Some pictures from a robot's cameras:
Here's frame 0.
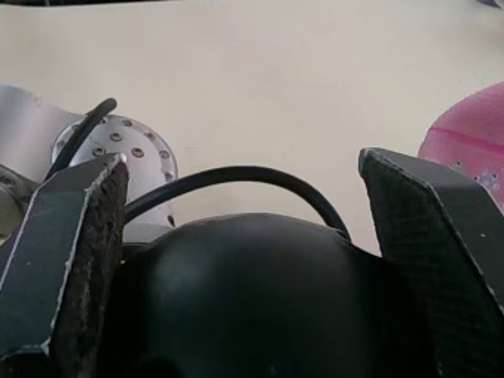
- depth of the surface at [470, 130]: 0.269 meters
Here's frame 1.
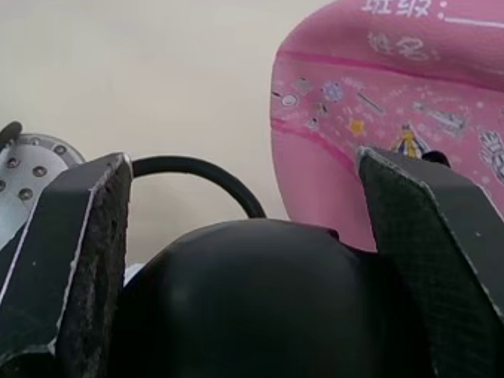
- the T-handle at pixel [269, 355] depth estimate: 0.068 meters
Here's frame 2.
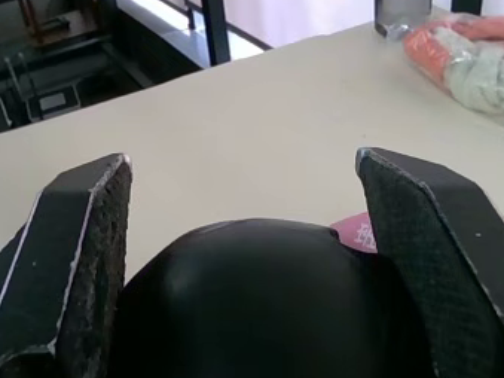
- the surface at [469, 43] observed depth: 0.712 meters
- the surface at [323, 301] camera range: 0.073 meters
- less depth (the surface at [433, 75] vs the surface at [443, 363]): the surface at [443, 363]
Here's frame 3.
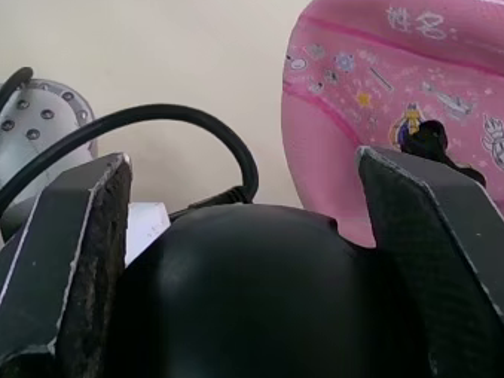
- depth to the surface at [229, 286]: 0.075 meters
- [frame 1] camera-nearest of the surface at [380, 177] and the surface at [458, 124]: the surface at [380, 177]
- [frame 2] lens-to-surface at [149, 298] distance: 0.078 meters
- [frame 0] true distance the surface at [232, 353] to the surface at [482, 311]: 0.028 meters
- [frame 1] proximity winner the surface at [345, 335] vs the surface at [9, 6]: the surface at [345, 335]
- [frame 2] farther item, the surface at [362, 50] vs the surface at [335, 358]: the surface at [362, 50]
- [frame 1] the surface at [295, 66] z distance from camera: 0.285 meters
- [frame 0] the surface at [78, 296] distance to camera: 0.067 meters
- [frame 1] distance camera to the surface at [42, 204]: 0.073 meters
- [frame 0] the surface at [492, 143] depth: 0.267 meters
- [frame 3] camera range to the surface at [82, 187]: 0.077 meters
